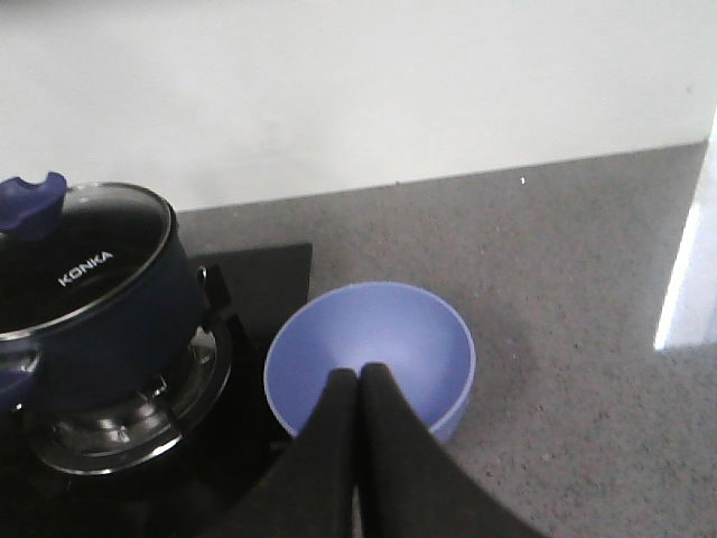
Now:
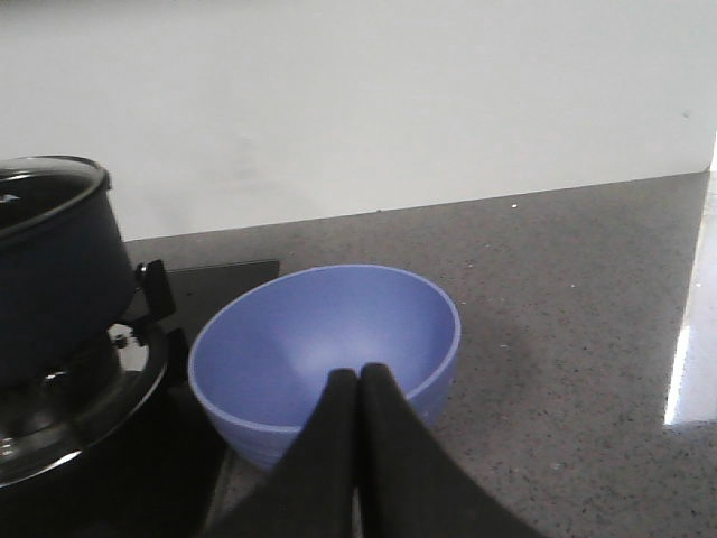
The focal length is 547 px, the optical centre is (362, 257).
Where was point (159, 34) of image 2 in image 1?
[188, 29]
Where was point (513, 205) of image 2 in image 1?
[522, 180]
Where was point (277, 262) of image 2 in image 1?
[309, 245]
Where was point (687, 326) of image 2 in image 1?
[663, 326]
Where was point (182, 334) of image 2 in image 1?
[239, 322]
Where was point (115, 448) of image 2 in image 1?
[205, 433]
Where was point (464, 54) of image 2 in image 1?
[482, 41]
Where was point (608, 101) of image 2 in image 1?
[618, 81]
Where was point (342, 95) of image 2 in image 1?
[364, 82]
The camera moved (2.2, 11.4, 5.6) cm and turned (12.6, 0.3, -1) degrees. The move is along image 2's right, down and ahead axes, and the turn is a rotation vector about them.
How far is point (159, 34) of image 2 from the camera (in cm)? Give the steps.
In image 1: (188, 29)
Lens distortion: small
Without the rotation = (188, 29) rotated by (-12.6, -0.3, 1) degrees = (199, 157)
Shift in y = 157 - 34 = 123 px
Pixels from centre = 157 - 257 = -100 px
Depth = (focal length * move down - pixels from centre * move ahead) / shift = (547 * 11.4 - (-100) * 5.6) / 123 = (6235.8 - (-560)) / 123 = 6795.8 / 123 = 55.3 cm
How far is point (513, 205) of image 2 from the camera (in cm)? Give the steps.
In image 1: (522, 180)
Lens distortion: small
Without the rotation = (522, 180) rotated by (-12.6, -0.3, 1) degrees = (518, 304)
Shift in y = 304 - 205 = 99 px
Pixels from centre = 304 - 257 = 47 px
Depth = (focal length * move down - pixels from centre * move ahead) / shift = (547 * 11.4 - 47 * 5.6) / 99 = (6235.8 - 263.2) / 99 = 5972.6 / 99 = 60.3 cm
